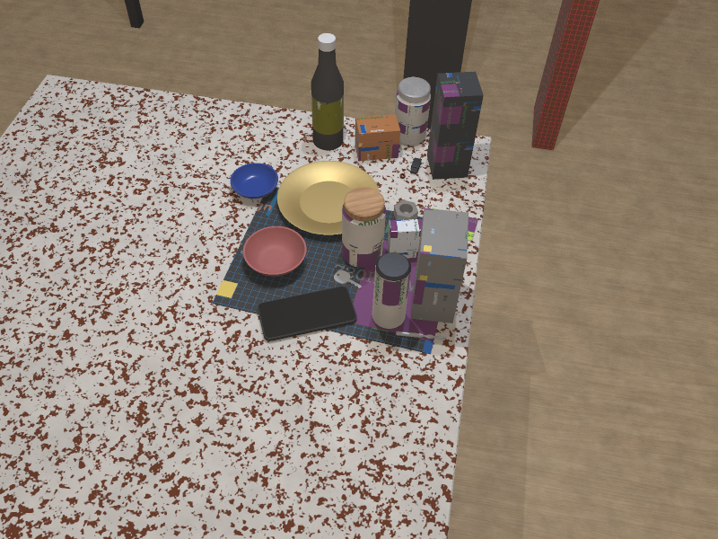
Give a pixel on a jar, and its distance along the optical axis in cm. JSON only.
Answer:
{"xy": [413, 110], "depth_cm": 135.3}

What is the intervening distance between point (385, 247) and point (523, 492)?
99.0cm

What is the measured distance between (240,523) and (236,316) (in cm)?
33.4

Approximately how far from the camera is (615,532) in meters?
1.861

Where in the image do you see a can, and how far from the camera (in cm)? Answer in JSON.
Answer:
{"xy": [390, 290], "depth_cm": 107.2}

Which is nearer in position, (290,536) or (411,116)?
(290,536)

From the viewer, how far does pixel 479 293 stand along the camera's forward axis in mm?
2326

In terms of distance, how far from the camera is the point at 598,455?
1.990 metres

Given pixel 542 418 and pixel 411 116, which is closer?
pixel 411 116

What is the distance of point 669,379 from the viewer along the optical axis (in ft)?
7.036

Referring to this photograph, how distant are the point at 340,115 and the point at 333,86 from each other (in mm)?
72

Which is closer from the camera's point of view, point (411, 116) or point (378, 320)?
point (378, 320)

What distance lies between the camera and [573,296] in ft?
7.631

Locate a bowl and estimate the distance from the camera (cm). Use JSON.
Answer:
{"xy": [254, 181], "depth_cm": 135.0}

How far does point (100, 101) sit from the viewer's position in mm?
1489

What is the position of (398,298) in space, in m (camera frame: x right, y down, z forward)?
(0.060, 0.044, 1.091)

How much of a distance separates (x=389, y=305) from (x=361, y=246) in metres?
0.130

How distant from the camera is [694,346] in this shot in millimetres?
2219

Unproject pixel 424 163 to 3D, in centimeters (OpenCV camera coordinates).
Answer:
(12.5, -20.3, 139.6)

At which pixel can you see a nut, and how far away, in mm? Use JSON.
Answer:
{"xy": [407, 208], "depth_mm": 1310}

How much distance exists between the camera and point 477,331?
7.336ft
